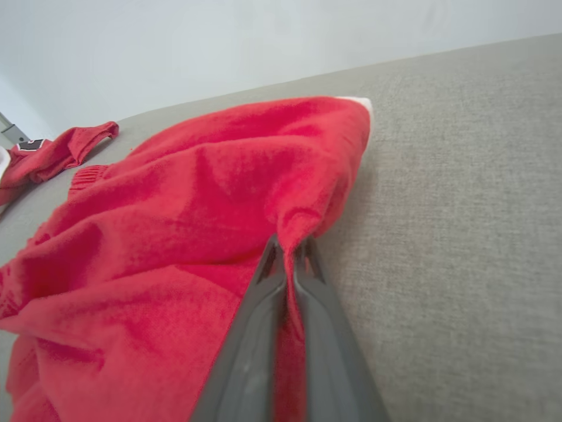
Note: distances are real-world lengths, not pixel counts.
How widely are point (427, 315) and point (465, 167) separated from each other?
0.07m

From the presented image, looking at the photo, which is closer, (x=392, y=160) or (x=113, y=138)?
(x=392, y=160)

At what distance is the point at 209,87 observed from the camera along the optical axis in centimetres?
61.5

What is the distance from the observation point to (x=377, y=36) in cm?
43.1

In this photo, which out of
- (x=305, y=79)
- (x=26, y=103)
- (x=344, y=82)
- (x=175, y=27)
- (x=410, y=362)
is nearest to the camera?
(x=410, y=362)

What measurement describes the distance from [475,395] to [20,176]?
47.5cm

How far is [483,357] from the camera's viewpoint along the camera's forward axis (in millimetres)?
74

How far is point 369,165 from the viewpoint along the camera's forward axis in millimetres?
152

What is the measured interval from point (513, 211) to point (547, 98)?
0.08 meters

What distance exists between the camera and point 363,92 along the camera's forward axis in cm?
22.0

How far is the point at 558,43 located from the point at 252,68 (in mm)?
466

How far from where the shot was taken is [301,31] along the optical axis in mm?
473

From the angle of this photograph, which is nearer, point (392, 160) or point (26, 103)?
point (392, 160)

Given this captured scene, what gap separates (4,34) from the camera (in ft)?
2.48

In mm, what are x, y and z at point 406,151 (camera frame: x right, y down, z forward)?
(66, -31, 148)

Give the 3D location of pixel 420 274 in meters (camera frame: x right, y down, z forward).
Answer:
(0.050, 0.023, 0.099)

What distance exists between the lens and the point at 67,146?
1.218 ft

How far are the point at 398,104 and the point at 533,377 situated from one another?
16.6 centimetres

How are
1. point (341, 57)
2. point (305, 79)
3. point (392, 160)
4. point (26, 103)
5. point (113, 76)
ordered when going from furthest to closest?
point (26, 103), point (113, 76), point (341, 57), point (305, 79), point (392, 160)

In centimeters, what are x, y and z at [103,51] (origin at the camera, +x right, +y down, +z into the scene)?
(-38.3, -34.6, 66.7)

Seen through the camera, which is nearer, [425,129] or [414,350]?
[414,350]

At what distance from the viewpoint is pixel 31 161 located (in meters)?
0.37

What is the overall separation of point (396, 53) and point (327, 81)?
0.797 feet
